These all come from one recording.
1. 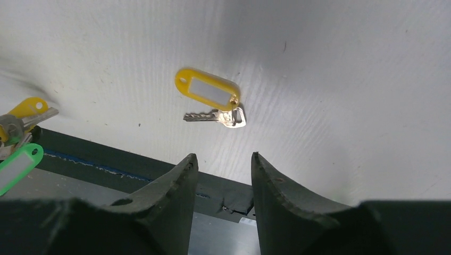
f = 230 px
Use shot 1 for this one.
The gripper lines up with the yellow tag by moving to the left.
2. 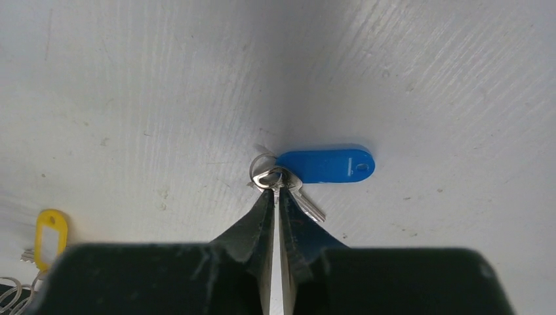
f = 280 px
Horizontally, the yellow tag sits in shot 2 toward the left.
